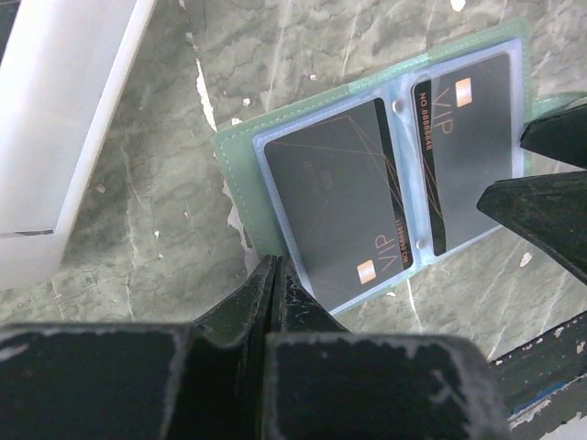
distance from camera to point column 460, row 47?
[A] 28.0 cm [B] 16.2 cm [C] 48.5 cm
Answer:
B
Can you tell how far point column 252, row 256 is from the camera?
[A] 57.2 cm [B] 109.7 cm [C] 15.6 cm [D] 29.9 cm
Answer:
C
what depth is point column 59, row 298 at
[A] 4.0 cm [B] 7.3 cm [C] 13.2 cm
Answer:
C
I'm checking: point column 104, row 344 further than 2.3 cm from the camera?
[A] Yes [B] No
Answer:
A
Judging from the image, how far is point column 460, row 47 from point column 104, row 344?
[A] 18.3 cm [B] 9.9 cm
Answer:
A
